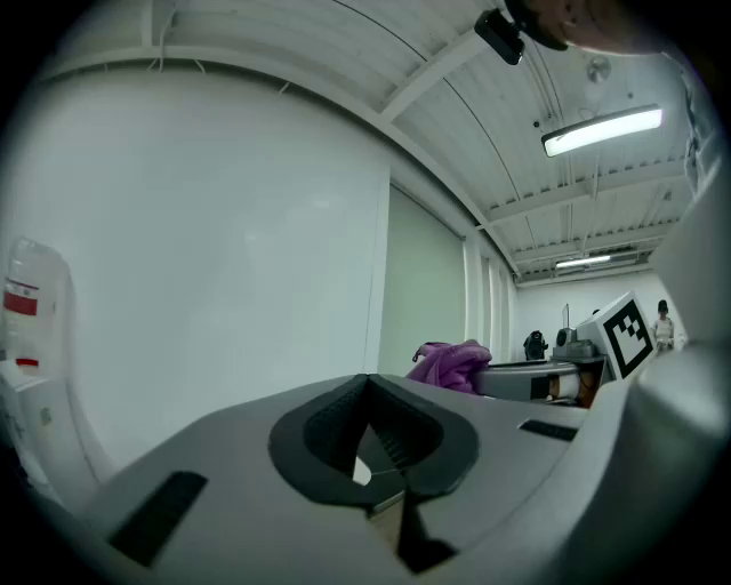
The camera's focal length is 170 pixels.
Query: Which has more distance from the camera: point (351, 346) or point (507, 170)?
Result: Point (507, 170)
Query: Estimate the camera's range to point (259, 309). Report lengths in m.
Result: 0.64 m
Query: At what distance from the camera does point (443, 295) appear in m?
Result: 1.79 m
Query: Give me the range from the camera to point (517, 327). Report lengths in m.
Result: 3.62 m
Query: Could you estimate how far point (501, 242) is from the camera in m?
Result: 2.48 m
